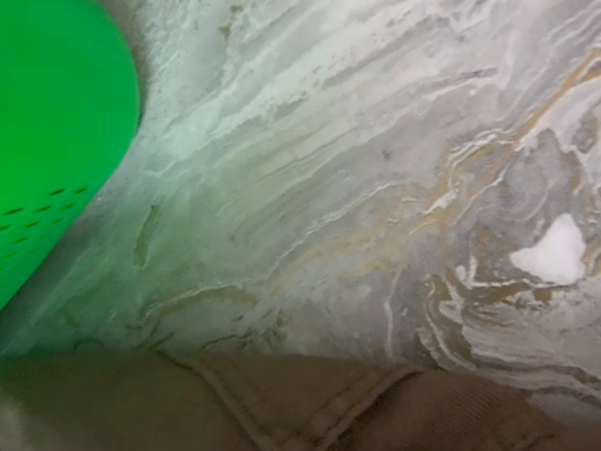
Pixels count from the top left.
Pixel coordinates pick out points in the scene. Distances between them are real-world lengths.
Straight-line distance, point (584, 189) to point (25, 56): 150 millimetres.
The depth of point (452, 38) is 129 millimetres.
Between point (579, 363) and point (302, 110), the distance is 116 millimetres.
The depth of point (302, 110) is 153 millimetres.
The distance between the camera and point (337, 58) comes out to 146 millimetres.
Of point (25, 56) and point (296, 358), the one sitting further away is point (296, 358).
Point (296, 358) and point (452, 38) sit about 112 millimetres from each other.
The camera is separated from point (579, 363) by 122 millimetres.
